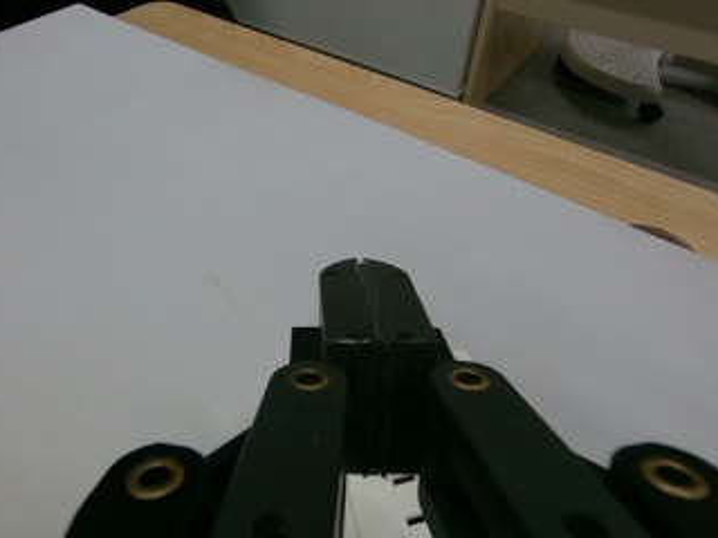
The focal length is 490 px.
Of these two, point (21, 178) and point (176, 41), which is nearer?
point (21, 178)

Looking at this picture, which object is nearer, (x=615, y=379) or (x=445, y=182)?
(x=615, y=379)

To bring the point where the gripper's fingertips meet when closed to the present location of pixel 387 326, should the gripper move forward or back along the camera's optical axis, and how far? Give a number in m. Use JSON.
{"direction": "back", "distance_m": 0.028}

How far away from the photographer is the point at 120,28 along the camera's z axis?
17.24 inches

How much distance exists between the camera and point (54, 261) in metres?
0.245

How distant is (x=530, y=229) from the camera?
0.925 feet

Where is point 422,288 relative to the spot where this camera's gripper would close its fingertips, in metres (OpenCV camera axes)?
(0.032, 0.003, 0.136)

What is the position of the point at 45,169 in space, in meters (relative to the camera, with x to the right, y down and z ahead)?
(-0.201, -0.064, 0.295)

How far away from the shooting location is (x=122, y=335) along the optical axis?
218 mm

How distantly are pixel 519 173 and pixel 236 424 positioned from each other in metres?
0.258

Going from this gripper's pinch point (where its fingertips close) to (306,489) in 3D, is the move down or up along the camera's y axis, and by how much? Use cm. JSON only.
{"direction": "down", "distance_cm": 1.7}

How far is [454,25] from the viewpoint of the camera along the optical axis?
1334mm

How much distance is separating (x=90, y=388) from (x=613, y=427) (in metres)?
0.218

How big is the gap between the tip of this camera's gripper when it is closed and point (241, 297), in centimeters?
13.8

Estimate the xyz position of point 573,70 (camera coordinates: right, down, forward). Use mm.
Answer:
(732, -684, 1738)

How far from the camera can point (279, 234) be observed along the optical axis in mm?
269

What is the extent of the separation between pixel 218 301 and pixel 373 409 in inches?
6.67

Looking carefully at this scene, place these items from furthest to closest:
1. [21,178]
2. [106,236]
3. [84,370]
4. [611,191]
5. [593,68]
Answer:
[593,68] > [611,191] > [21,178] > [106,236] > [84,370]

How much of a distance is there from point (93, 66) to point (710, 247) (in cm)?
46.6

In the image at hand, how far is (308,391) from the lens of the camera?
69 millimetres

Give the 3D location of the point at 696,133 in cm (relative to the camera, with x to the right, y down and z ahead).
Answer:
(98.4, -39.8, 150.9)

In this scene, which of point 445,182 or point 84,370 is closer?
point 84,370

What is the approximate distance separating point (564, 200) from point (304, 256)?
161 millimetres

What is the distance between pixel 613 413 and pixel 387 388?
0.556 feet

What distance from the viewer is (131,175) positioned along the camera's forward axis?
0.969 feet

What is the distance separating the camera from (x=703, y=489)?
0.057 meters

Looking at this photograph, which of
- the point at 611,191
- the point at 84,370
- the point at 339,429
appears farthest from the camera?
the point at 611,191
